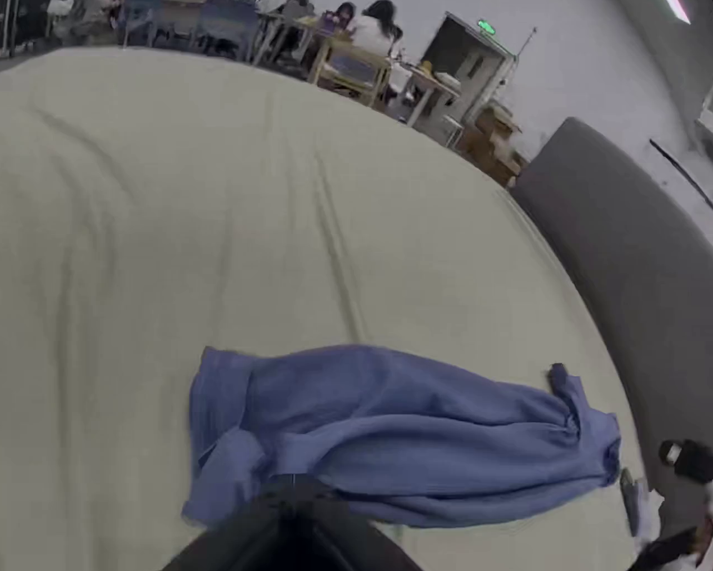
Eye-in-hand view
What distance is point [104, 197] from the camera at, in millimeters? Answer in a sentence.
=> Measured from the camera, point [104, 197] is 234 mm away.
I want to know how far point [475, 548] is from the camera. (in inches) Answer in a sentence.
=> The camera is separated from point [475, 548] by 7.3 in.
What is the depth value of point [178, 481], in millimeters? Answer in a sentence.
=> Point [178, 481] appears at a camera distance of 128 mm.
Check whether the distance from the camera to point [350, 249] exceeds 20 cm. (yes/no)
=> Yes.
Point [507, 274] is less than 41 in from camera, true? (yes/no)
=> Yes.
